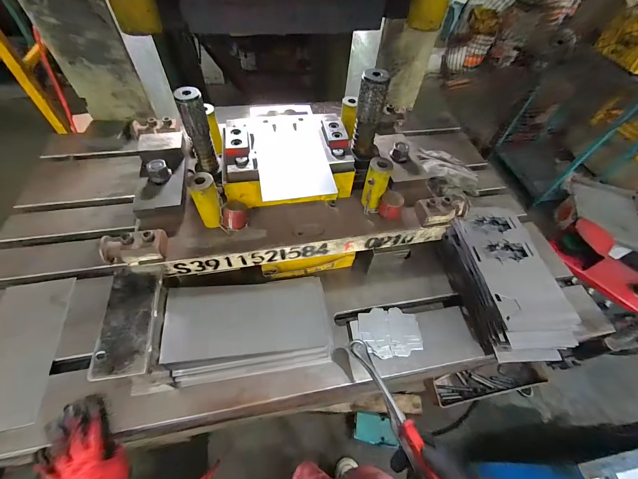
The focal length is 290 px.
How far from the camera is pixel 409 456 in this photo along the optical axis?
0.391 meters

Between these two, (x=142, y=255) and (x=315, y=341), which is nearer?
(x=142, y=255)

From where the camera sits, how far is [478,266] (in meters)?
0.561

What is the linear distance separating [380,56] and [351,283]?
2.244 feet

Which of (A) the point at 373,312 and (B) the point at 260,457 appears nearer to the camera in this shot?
(A) the point at 373,312

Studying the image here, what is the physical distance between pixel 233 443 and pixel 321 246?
109.4 cm

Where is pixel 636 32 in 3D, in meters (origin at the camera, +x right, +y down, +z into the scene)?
(1.699, -1.107, 1.554)

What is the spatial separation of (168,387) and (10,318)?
333 millimetres

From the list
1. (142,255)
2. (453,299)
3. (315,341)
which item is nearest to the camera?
(142,255)

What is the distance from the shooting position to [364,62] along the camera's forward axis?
3.125ft

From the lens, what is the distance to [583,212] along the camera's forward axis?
2.056m

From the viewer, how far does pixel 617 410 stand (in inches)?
53.49

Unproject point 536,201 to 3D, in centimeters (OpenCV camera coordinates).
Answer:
(168.7, -29.5, 224.6)

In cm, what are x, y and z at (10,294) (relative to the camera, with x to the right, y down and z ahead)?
(-58.6, 10.5, 55.1)

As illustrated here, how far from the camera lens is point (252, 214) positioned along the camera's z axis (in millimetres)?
541

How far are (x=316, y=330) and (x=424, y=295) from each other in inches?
9.95

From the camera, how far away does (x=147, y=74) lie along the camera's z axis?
0.843m

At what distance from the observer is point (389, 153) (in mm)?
628

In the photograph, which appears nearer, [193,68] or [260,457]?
[260,457]

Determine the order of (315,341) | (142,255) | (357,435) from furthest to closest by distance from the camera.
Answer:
(357,435), (315,341), (142,255)

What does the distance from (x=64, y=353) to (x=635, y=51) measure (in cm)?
271.8

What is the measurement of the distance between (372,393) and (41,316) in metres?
1.146

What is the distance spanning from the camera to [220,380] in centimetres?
48.4
